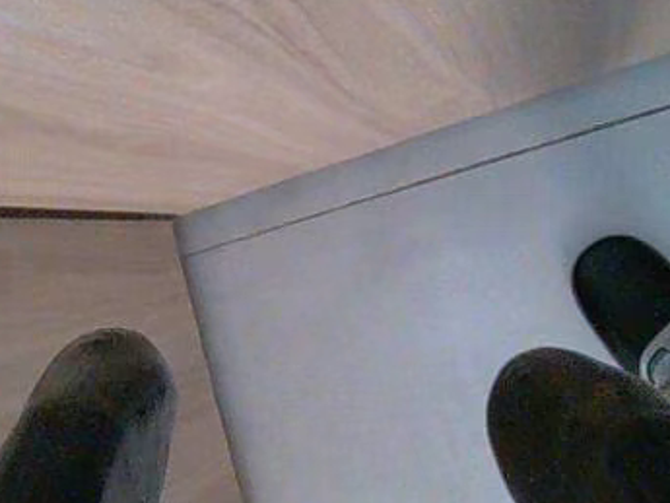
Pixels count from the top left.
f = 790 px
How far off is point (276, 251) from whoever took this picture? Depth: 71.0 centimeters.
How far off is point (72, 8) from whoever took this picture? Depth: 24.7 centimeters.
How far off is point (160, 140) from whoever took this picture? Depth: 43.2 centimeters.
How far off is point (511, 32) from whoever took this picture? Depth: 42.1 centimeters.
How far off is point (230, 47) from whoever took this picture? Depth: 32.1 centimeters.
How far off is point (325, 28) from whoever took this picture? Depth: 33.1 centimeters.
